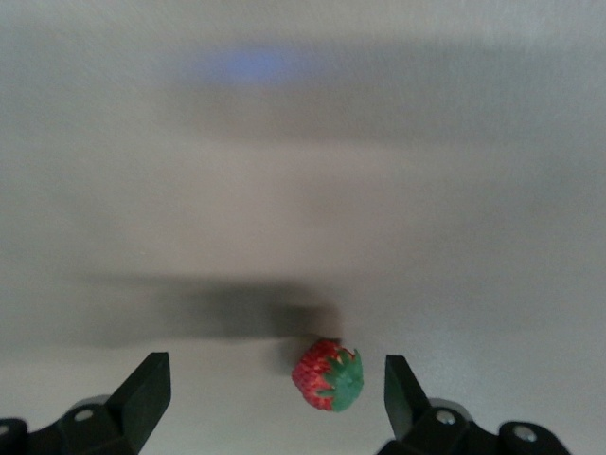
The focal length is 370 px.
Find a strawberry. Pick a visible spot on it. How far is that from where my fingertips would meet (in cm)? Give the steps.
Where the fingertips would meet: at (281, 362), depth ≈ 16.4 cm
Strawberry: at (327, 374), depth ≈ 16.7 cm
Forward = object depth - fingertip depth = 16.7 - 16.4 = 0.3 cm
Right of the fingertips ≈ 2.1 cm
Down from the fingertips ≈ 0.7 cm
Distance = √(forward² + right² + down²) = √(0.3² + 2.1² + 0.7²) = 2.2 cm
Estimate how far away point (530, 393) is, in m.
0.225
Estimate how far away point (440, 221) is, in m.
0.161
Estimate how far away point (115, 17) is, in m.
0.113
